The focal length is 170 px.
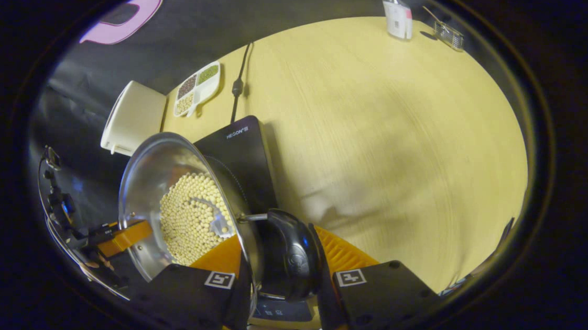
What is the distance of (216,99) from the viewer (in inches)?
11.88

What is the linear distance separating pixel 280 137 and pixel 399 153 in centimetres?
16.4

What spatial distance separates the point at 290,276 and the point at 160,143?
228 millimetres

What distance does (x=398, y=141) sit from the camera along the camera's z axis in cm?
18.5

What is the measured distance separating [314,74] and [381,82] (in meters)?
0.11

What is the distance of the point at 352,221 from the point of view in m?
0.18

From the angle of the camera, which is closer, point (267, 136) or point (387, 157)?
point (387, 157)

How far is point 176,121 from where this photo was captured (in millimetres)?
333

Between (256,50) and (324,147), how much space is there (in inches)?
13.18

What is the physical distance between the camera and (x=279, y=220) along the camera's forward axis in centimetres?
10.9

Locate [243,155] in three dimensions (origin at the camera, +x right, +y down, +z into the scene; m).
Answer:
(-0.058, -0.013, 0.186)

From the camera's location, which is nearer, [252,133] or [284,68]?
[252,133]

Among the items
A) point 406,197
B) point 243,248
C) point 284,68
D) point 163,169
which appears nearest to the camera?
point 243,248

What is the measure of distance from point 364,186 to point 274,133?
15.0cm

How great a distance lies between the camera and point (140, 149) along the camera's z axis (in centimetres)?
17.1

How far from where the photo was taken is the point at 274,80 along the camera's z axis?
26.9 centimetres

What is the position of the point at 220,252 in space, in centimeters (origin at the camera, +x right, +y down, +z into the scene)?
(-4.9, 6.9, 9.4)

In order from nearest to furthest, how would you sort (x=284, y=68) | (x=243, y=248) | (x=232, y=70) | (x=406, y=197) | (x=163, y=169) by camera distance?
(x=243, y=248) < (x=406, y=197) < (x=163, y=169) < (x=284, y=68) < (x=232, y=70)

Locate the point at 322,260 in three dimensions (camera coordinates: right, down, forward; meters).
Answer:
(0.019, 0.069, 0.090)

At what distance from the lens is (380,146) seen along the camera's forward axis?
0.19 m

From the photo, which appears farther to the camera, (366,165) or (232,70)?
(232,70)

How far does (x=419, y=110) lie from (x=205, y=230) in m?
0.36

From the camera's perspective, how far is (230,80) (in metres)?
0.31
